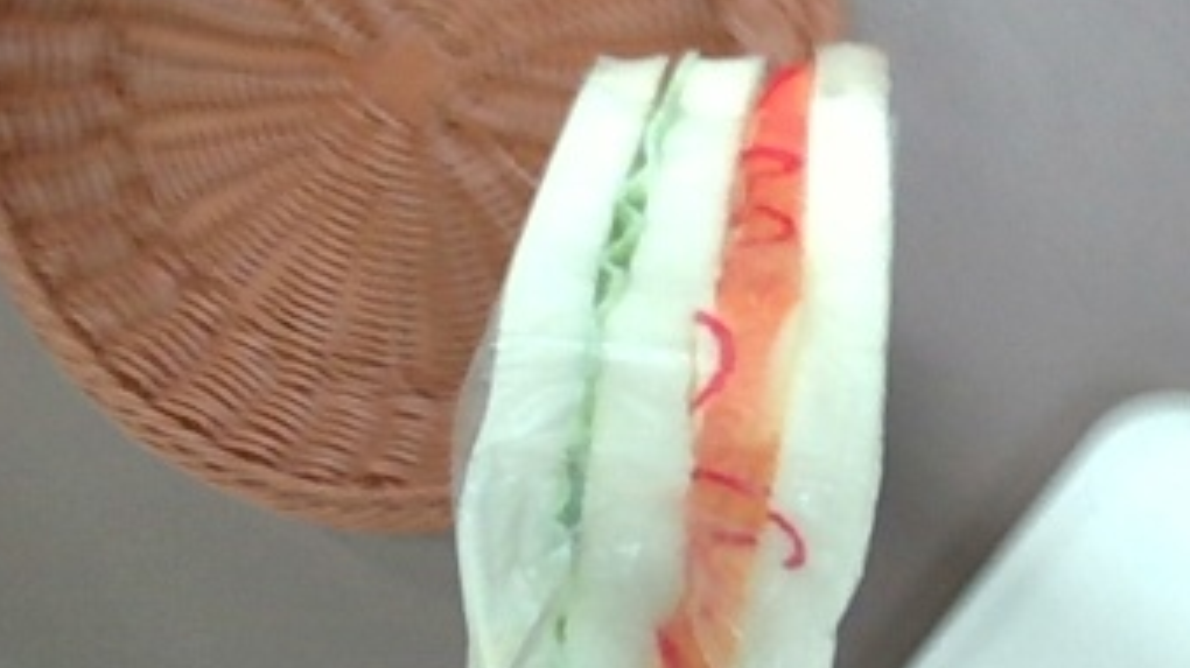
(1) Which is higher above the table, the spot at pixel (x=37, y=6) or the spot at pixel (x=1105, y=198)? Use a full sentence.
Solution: Of the spot at pixel (x=37, y=6) and the spot at pixel (x=1105, y=198), the spot at pixel (x=37, y=6) is higher.
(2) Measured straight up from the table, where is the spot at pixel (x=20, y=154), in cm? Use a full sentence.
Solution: Measured up from the table, the spot at pixel (x=20, y=154) is at 4 cm.
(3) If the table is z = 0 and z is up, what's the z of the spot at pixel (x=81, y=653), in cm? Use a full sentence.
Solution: The spot at pixel (x=81, y=653) is 0 cm above the table.
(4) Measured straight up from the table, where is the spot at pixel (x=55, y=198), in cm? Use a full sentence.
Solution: Relative to the table, the height of the spot at pixel (x=55, y=198) is 3 cm.
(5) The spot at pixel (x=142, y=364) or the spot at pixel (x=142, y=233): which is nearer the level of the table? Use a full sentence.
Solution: Of the spot at pixel (x=142, y=364) and the spot at pixel (x=142, y=233), the spot at pixel (x=142, y=233) is lower.
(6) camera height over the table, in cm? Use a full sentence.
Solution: The lens's height over the table is 47 cm.
